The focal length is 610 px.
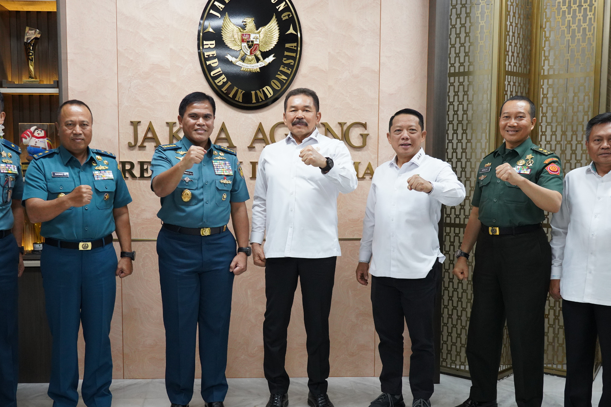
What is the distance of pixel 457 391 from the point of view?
393 cm

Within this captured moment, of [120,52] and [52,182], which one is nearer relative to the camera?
[52,182]

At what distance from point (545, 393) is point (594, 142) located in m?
1.69

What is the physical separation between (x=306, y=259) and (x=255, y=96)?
47.4 inches

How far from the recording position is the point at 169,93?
392 centimetres

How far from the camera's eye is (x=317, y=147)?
3.43 metres

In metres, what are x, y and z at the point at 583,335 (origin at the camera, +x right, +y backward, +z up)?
(1.42, -3.19, -0.68)

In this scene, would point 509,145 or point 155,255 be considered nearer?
point 509,145

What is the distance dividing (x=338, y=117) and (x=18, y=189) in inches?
78.9

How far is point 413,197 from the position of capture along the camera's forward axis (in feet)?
11.1

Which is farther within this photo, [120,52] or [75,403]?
[120,52]

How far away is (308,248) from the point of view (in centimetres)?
337

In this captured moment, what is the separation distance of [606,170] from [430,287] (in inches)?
41.9

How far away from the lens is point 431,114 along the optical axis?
4011mm

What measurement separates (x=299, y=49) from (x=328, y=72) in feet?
0.80

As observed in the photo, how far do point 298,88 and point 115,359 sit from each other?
7.02 ft

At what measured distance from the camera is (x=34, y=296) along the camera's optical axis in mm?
3825

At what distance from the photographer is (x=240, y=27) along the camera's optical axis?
155 inches

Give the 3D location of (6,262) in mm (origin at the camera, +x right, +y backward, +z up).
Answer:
(-1563, -3107, -309)

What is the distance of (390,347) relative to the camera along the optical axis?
138 inches

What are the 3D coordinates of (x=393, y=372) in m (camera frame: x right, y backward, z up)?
(0.50, -3.52, -0.98)
